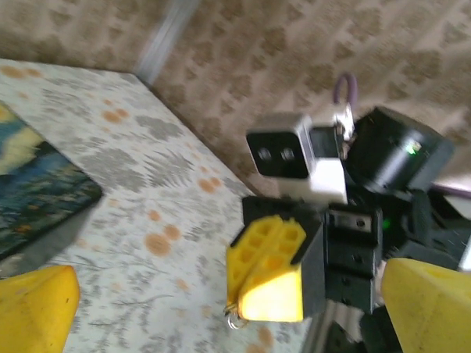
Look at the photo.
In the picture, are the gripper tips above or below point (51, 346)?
above
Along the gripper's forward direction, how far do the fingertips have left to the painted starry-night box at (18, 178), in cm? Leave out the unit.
17.9
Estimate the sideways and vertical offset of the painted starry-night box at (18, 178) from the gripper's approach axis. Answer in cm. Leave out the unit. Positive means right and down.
-19.5, 6.2
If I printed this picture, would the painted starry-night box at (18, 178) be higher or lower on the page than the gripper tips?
higher
